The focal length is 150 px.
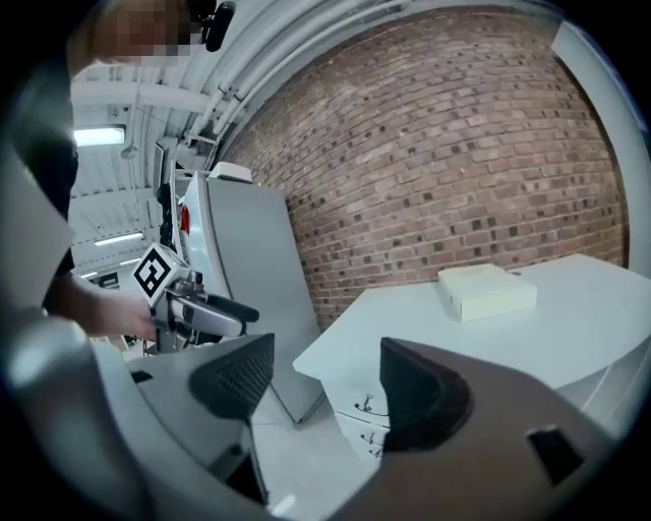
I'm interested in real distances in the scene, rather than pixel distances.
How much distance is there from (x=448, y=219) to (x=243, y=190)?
40.26 inches

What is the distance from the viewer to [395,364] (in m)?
0.07

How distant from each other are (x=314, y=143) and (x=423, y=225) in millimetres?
816

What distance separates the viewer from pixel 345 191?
80.6cm

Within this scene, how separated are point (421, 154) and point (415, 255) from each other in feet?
1.61

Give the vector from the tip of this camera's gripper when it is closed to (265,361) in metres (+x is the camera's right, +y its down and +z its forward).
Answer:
(-0.029, 0.005, -0.028)

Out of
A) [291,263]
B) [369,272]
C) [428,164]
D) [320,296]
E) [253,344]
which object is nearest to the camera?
[253,344]

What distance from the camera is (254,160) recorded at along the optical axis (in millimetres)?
1173

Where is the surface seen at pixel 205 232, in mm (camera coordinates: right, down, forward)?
(-513, -134, 548)

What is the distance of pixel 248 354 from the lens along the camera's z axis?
0.212 feet

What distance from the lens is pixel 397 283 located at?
29.95 inches

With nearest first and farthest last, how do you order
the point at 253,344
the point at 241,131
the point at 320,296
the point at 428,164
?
the point at 253,344 < the point at 428,164 < the point at 320,296 < the point at 241,131

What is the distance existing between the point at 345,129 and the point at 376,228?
61.1cm

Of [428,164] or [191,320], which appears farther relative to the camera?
[428,164]

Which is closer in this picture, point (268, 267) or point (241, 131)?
point (268, 267)

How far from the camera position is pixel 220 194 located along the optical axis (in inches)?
24.05

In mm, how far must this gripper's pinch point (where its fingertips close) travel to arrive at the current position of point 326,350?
365

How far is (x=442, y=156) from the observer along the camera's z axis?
20.14 inches

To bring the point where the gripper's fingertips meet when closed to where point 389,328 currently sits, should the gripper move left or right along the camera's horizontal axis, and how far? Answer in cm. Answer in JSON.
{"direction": "right", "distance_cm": 20.1}

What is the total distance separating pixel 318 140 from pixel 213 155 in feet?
5.14

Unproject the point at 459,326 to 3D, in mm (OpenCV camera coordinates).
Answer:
(353, 165, 315)

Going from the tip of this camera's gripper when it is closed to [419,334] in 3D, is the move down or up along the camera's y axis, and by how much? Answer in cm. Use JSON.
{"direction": "down", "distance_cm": 13.7}

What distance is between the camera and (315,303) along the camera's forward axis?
1.10 meters

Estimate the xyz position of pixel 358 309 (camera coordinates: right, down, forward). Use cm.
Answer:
(13.6, 19.5, 62.7)

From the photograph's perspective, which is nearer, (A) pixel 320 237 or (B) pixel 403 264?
(B) pixel 403 264

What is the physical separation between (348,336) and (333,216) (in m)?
0.66

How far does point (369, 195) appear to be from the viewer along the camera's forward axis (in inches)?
29.12
